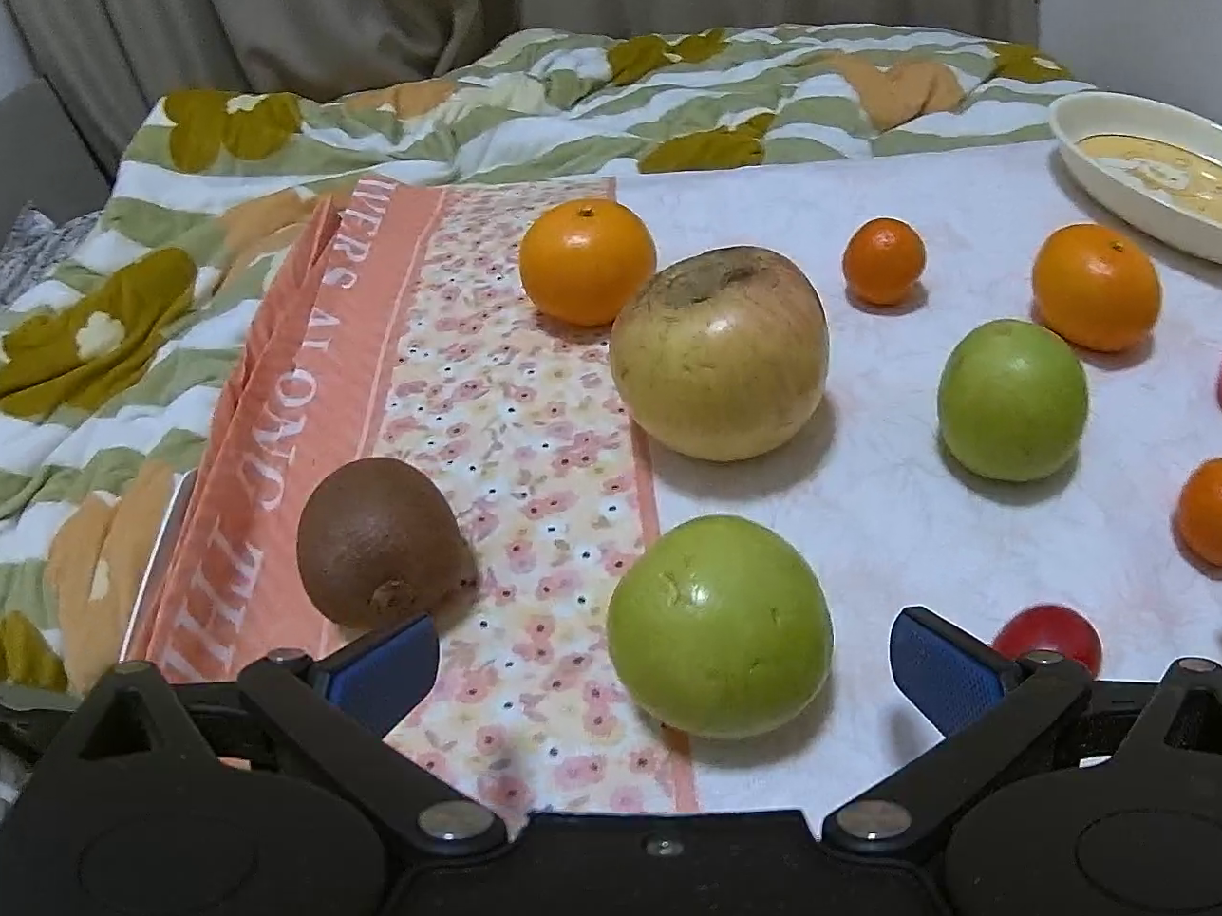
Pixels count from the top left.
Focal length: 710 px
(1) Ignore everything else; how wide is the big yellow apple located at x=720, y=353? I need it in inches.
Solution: 2.7 in, roughly.
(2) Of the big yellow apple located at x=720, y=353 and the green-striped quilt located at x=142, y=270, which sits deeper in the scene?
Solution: The green-striped quilt sits farther back.
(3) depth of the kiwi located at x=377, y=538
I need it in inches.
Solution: It's 7.7 in away.
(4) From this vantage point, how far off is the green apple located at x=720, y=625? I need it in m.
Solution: Close to 0.153 m.
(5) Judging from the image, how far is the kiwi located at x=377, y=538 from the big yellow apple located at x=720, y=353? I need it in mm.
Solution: Around 114 mm.
